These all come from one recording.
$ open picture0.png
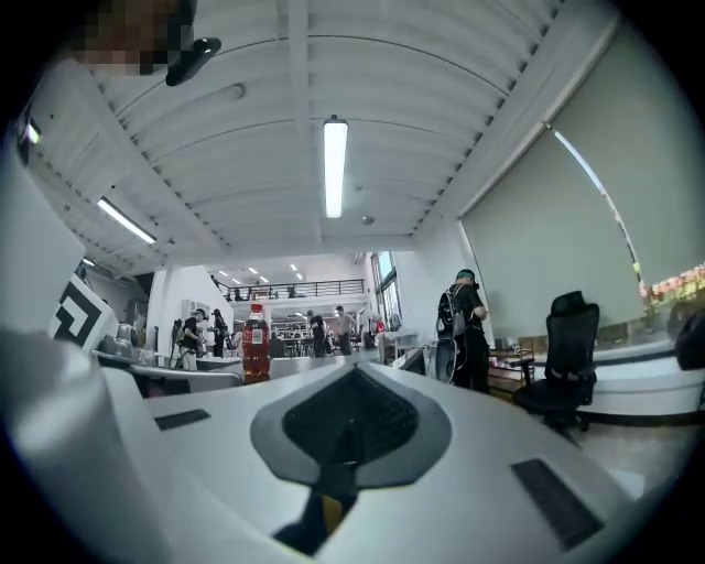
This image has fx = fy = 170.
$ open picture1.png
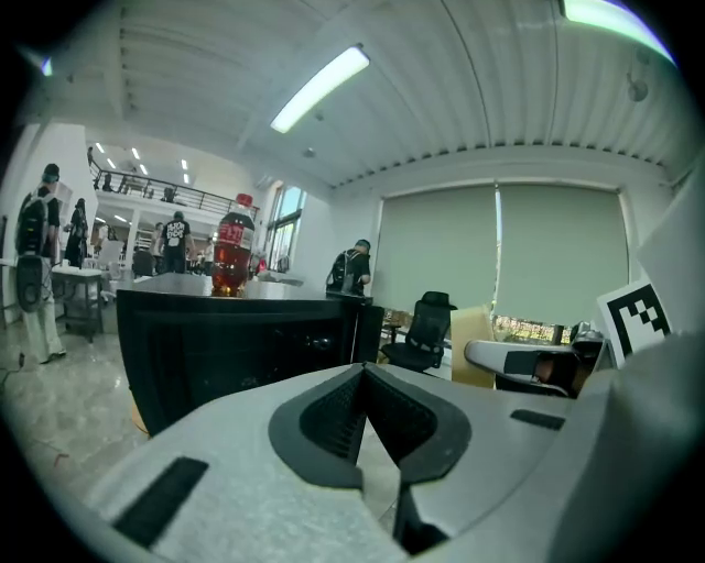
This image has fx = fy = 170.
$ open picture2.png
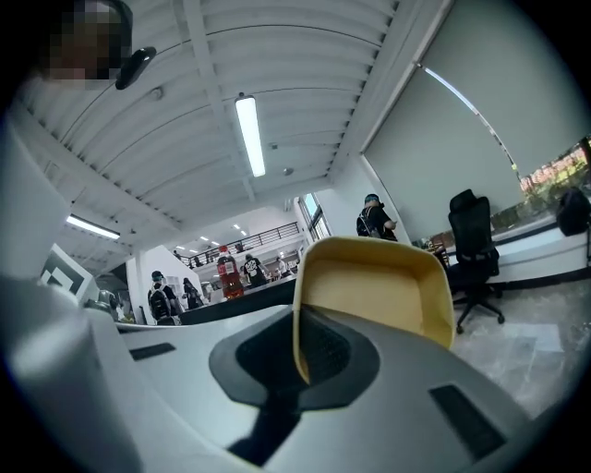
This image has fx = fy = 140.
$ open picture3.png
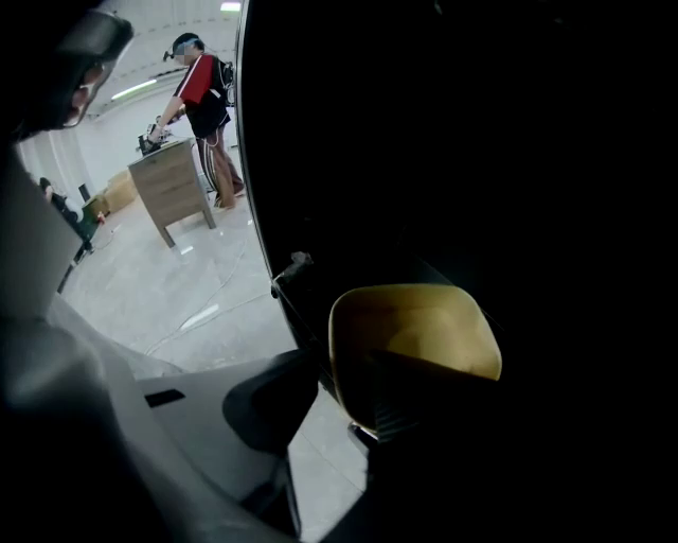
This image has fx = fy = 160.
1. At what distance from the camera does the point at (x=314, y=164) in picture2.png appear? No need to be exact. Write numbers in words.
two hundred eighty-three centimetres
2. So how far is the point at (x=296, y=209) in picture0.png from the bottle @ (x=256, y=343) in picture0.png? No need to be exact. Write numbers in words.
two hundred thirty-nine centimetres
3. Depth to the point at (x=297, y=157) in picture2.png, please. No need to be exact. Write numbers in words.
two hundred forty-five centimetres
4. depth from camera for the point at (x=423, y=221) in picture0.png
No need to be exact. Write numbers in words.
two hundred ninety centimetres
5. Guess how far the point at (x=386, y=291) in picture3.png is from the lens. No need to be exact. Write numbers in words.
fourteen centimetres
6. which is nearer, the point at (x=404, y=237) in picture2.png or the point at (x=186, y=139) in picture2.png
the point at (x=186, y=139) in picture2.png
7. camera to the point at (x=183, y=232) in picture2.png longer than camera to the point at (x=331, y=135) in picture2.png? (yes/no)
yes
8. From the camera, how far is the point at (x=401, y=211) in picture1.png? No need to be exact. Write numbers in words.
two hundred forty-nine centimetres
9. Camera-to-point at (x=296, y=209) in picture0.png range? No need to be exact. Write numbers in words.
two hundred twenty-nine centimetres
